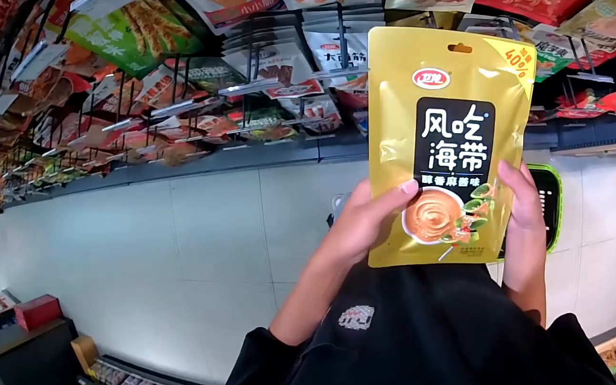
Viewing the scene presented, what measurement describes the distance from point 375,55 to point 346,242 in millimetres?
185

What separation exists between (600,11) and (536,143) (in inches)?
50.04

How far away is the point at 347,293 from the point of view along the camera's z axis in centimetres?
35.7

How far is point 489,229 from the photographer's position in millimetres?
293

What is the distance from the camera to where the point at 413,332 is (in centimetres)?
25.8

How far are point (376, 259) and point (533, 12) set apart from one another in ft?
1.534

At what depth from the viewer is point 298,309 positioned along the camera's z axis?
0.356 m

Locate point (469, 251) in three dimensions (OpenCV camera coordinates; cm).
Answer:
(19.1, 7.2, 31.2)

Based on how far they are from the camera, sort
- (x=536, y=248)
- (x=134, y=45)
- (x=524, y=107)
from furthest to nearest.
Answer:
(x=134, y=45) → (x=536, y=248) → (x=524, y=107)

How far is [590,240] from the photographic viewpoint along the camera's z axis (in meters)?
1.131

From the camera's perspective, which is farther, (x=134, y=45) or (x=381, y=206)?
(x=134, y=45)

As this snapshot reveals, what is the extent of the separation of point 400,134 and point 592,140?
123.2cm

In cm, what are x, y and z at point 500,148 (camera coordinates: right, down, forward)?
(19.1, -4.5, 25.0)

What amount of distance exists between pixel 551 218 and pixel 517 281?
0.888m

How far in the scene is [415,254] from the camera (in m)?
0.326

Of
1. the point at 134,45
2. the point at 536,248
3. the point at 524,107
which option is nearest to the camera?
the point at 524,107

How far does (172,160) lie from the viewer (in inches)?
48.09

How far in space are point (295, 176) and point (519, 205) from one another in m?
1.102

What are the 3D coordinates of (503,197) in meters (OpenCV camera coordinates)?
(0.213, 0.006, 0.275)

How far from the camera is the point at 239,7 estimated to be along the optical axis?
37.4cm

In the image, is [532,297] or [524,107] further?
[532,297]

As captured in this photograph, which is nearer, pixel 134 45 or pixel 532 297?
pixel 532 297

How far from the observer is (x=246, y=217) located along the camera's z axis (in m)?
1.427
